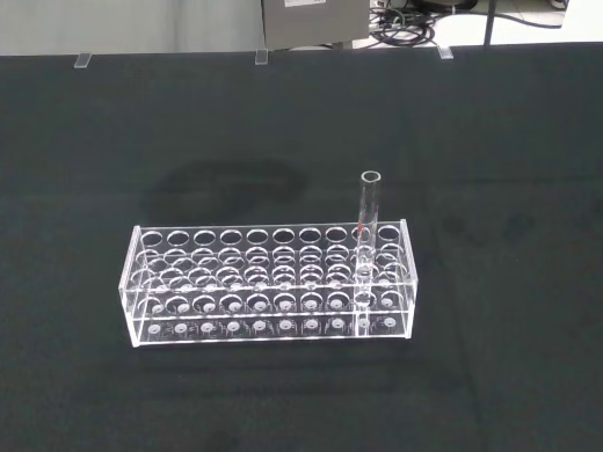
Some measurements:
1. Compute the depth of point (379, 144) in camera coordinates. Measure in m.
0.873 m.
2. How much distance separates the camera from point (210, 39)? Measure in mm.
1766 mm.
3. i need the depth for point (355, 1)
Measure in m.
1.912 m.
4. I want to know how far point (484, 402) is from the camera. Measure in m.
0.591 m.
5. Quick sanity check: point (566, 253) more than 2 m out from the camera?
No.
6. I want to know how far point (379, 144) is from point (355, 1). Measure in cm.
115.7 cm.
